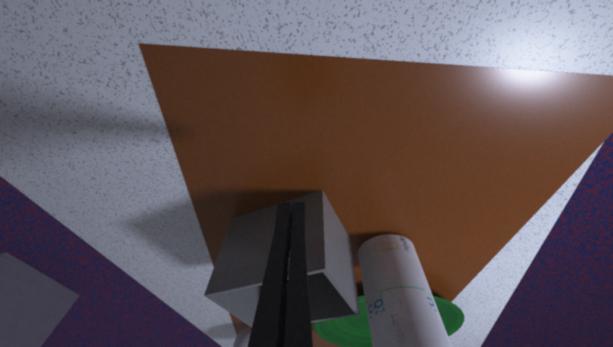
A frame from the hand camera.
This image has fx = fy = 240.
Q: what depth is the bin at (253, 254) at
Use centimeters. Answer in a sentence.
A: That's 21.3 centimetres.
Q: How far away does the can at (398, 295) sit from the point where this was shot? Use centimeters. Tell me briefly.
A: 21.9 centimetres, roughly.
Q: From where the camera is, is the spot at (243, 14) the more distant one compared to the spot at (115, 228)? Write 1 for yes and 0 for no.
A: 0
